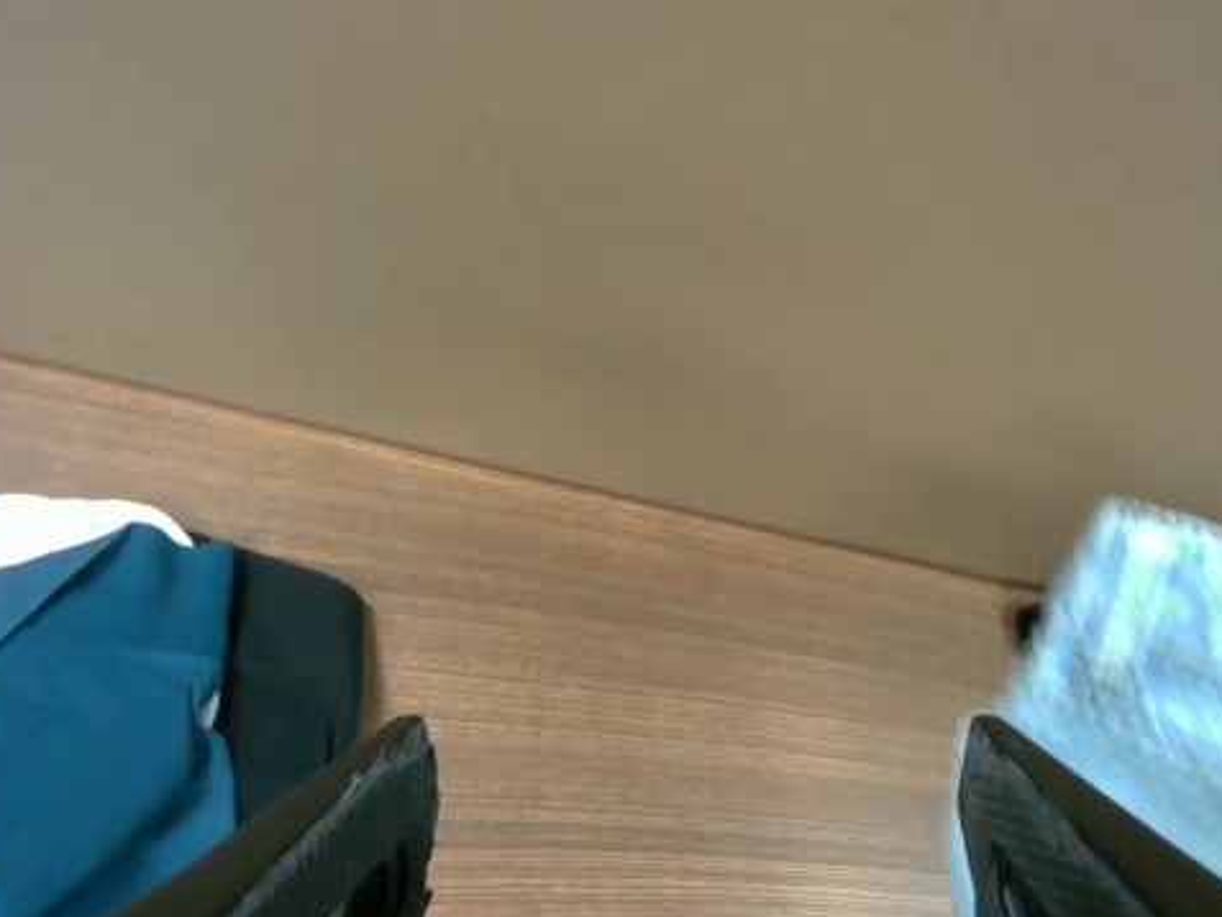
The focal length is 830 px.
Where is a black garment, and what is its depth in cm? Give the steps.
Position in the image: (290, 695)
Endpoints: (226, 684), (358, 701)
Size in the image = √((358 − 226)² + (701 − 684)²) = 133 px
Real size ≈ 6.8 cm
Depth = focal length × real size / size in the image = 830 × 6.8 / 133 = 42.4 cm
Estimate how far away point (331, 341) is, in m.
0.467
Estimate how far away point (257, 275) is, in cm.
42.7
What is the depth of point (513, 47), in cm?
32.4
